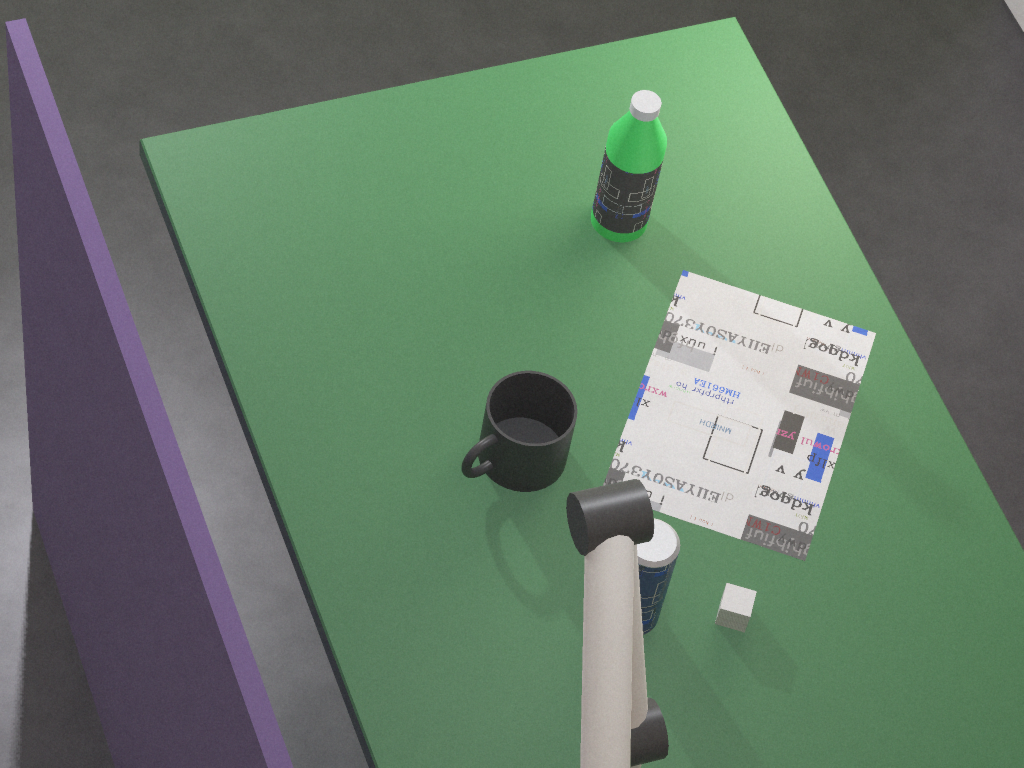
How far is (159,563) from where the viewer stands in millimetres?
2531

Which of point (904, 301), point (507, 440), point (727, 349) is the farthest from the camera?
point (904, 301)

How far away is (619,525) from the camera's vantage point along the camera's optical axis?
221.0 cm

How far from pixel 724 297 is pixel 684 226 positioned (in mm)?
99

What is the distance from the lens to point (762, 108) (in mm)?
2990

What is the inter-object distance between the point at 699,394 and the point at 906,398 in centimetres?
21.4

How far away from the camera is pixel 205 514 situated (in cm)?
341.1

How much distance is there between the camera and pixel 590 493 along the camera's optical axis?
221.9cm

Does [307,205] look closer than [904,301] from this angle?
Yes

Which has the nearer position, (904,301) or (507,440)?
(507,440)

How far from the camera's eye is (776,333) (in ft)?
9.23

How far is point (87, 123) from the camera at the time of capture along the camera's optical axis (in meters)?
3.75

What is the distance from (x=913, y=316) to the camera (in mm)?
3719

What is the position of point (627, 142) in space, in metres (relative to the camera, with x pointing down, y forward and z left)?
(-0.243, 2.745, -0.116)

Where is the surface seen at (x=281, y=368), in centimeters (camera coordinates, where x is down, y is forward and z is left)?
(-1.5, 271.8, 22.9)

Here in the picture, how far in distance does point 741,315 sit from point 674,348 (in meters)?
0.09

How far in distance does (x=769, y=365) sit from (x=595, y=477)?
0.773ft

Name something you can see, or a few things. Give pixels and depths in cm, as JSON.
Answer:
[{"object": "bottle", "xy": [630, 171], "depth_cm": 276.6}, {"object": "mug", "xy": [524, 432], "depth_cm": 270.2}]
